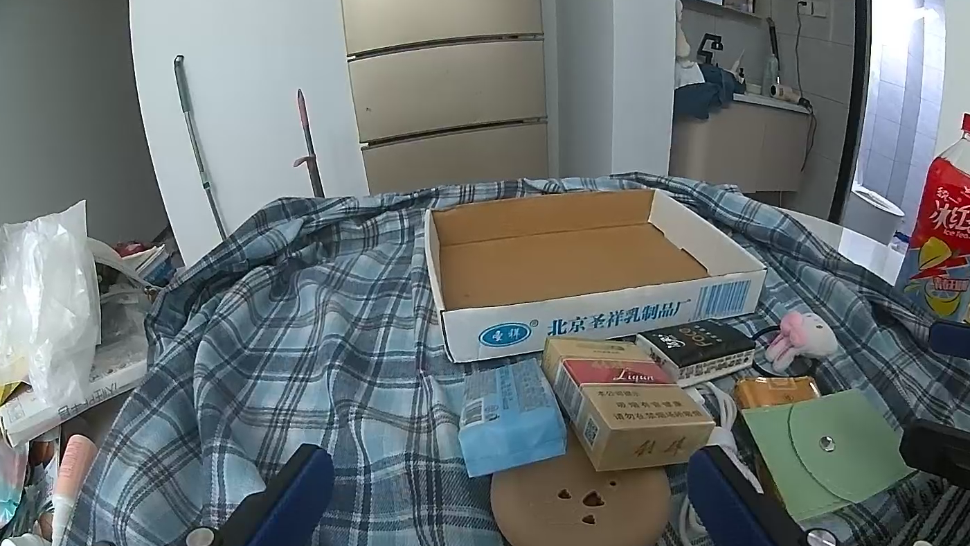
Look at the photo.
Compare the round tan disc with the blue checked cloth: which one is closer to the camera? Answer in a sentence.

When the round tan disc and the blue checked cloth are compared by distance to the camera, the closer is the round tan disc.

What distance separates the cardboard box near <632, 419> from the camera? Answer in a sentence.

By my estimate, the cardboard box near <632, 419> is 16.6 cm from the camera.

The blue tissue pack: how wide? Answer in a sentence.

The width across the blue tissue pack works out to 4.1 cm.

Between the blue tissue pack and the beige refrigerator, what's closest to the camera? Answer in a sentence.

In the depth comparison of the blue tissue pack and the beige refrigerator, the closer one is the blue tissue pack.

